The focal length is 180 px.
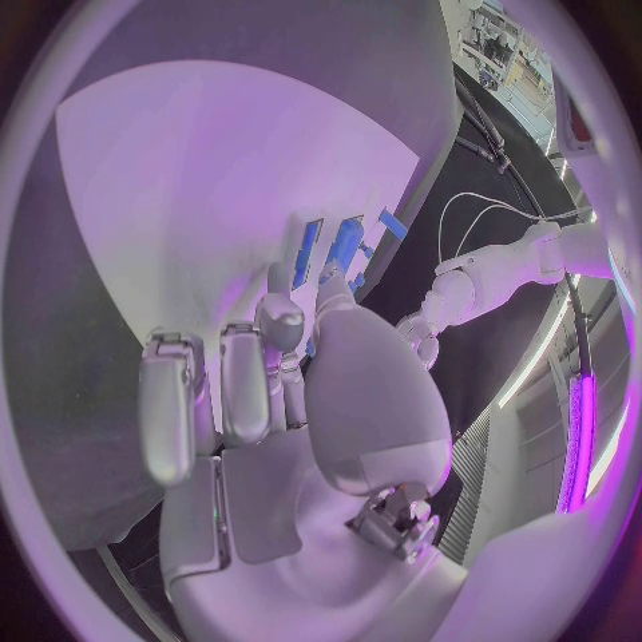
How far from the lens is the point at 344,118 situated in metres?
0.088

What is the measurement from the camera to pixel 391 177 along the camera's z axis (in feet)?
0.624

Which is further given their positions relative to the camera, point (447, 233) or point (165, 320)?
point (447, 233)

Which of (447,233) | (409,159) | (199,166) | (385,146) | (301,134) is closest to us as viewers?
(199,166)

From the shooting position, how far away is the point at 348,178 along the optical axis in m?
0.131

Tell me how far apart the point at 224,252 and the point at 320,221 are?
0.067 m

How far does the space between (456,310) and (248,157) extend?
0.388m

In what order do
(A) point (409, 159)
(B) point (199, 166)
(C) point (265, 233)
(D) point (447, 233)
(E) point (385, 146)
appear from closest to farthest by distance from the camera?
(B) point (199, 166), (C) point (265, 233), (E) point (385, 146), (A) point (409, 159), (D) point (447, 233)

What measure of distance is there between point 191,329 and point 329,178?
4.94 inches

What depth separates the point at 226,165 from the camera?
61 millimetres

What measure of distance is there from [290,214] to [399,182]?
21.0cm

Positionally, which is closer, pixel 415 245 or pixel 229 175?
pixel 229 175

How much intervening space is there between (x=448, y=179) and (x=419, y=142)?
460 millimetres

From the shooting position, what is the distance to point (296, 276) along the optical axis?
147 mm

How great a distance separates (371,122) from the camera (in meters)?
0.105

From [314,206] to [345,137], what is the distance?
0.047 m

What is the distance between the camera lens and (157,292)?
6.6 cm

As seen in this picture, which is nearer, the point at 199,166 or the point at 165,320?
the point at 199,166

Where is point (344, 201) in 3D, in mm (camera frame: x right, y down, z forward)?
(27, -86, 148)

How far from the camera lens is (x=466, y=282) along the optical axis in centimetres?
27.5

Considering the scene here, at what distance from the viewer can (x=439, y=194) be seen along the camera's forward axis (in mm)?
502

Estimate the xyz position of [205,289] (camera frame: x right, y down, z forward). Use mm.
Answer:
(-62, -14, 92)

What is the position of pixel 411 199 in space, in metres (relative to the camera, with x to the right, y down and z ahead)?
(0.231, -0.230, 0.358)
